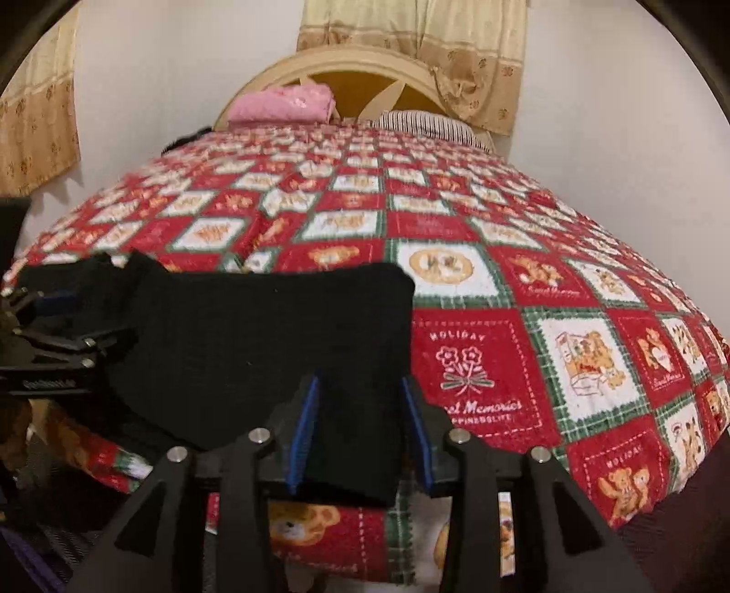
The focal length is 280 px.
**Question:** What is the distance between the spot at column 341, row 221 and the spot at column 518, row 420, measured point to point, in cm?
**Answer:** 25.3 cm

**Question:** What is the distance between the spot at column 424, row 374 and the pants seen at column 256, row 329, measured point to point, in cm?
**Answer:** 9.4 cm

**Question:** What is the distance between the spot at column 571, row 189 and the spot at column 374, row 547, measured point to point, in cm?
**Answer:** 215.7 cm

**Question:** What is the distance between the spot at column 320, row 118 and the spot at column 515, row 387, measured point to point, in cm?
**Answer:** 145.6 cm

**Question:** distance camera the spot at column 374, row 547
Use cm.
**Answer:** 8.5 cm

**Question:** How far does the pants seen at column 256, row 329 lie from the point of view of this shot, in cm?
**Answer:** 14.7 cm

